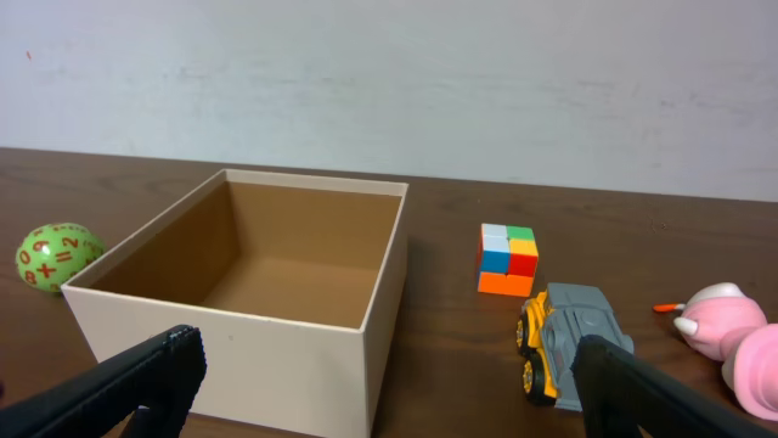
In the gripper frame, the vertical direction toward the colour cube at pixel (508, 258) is down.
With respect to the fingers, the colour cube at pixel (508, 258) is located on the right.
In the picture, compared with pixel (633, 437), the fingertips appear higher.
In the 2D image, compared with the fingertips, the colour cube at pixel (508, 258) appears higher.
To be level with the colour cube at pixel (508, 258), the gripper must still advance 23.8 cm.
